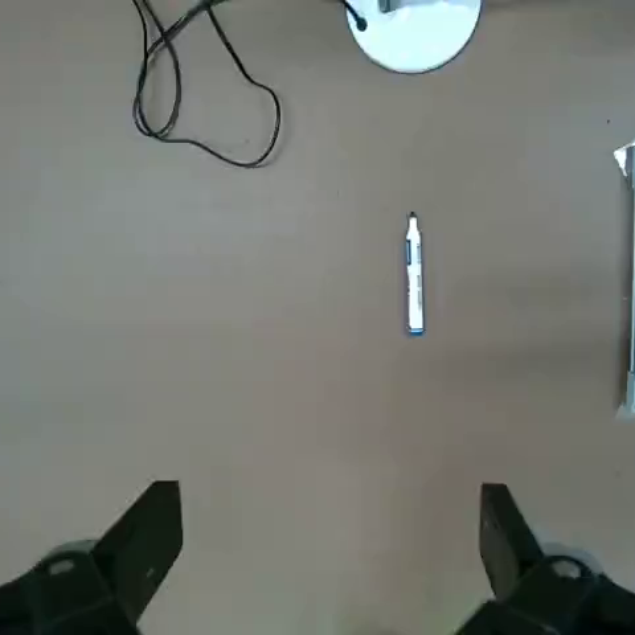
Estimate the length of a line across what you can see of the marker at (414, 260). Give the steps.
True size ≈ 13.5 cm
Opposite edges: (413, 213), (416, 335)
Apparent size = √((416 - 413)² + (335 - 213)²) = 122 px
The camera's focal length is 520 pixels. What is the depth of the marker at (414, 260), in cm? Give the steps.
Depth = focal length · true size / apparent size = 520 · 13.5 / 122 = 57.5 cm
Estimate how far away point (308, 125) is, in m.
0.558
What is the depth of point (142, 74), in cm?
55.8
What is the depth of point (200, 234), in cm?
58.3
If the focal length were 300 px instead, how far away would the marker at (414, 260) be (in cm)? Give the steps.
Depth = focal length · true size / apparent size = 300 · 13.5 / 122 = 33.2 cm
